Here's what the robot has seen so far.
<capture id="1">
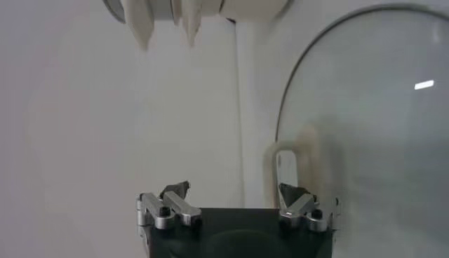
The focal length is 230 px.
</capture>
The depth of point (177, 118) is 0.58 m.
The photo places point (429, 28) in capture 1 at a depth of 0.13 m.
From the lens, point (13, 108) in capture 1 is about 0.54 m away.
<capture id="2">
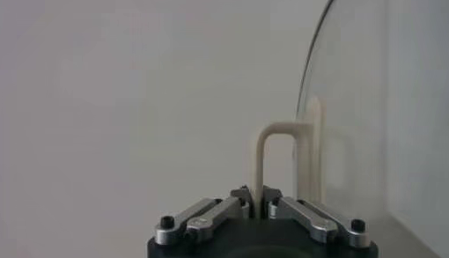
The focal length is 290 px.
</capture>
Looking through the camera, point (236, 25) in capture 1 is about 0.59 m away.
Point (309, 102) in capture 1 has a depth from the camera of 0.26 m.
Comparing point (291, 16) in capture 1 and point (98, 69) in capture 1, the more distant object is point (98, 69) in capture 1.
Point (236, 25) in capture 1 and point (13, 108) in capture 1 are 0.57 m apart.
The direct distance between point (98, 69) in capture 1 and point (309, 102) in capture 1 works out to 0.52 m.
